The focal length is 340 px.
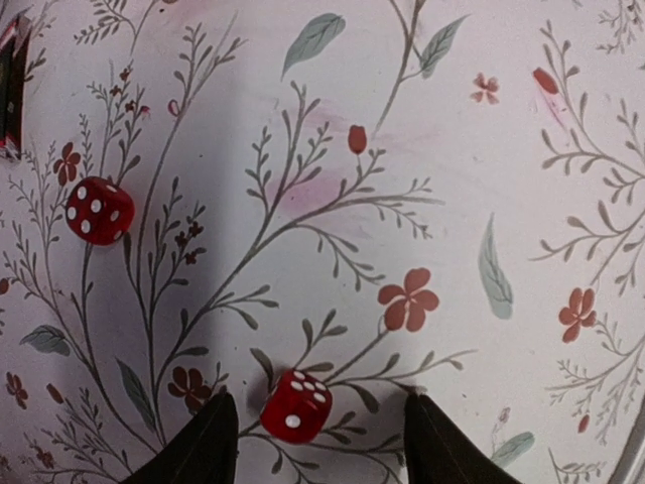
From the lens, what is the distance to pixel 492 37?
91mm

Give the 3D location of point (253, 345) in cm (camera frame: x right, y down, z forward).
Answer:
(-2.0, 3.2, 9.7)

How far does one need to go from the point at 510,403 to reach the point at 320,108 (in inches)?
4.44

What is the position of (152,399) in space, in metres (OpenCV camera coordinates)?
(-0.057, 0.055, 0.099)

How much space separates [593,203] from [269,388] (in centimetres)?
12.3

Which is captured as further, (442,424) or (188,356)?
(188,356)

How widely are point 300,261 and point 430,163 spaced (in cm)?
4.6

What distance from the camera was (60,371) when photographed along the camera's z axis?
0.10 m

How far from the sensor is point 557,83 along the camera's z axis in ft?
0.30

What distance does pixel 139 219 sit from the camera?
97 millimetres

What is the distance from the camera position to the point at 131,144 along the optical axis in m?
0.10

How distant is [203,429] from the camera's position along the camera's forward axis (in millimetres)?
71

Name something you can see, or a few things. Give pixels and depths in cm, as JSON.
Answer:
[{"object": "flowery cloth", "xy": [454, 151], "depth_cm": 9.3}, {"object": "tiny red dice", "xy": [295, 406], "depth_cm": 8.2}]

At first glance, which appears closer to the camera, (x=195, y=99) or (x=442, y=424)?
(x=442, y=424)

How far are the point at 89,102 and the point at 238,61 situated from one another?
0.06m

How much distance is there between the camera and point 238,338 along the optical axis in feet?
0.32

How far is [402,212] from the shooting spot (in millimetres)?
94
